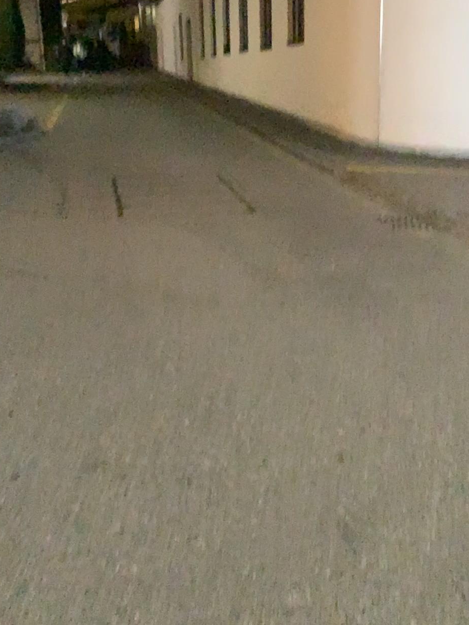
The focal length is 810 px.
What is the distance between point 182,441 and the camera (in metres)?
2.91

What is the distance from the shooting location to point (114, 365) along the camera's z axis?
359 cm

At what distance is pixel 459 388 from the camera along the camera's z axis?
3353mm

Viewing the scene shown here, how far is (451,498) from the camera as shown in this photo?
255 cm

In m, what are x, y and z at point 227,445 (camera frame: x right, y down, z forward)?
(-0.02, 0.47, 2.88)

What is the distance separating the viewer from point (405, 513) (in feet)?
8.10

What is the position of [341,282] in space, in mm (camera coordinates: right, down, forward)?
(640, -178, 4839)

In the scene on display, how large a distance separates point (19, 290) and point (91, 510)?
97.5 inches

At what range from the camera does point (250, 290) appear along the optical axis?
4.71 metres

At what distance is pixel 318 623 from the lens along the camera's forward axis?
201 cm

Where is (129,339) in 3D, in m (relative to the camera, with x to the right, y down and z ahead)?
(-0.51, 0.13, 3.91)

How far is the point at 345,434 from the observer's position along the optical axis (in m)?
2.97

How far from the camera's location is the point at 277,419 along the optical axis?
10.1 feet
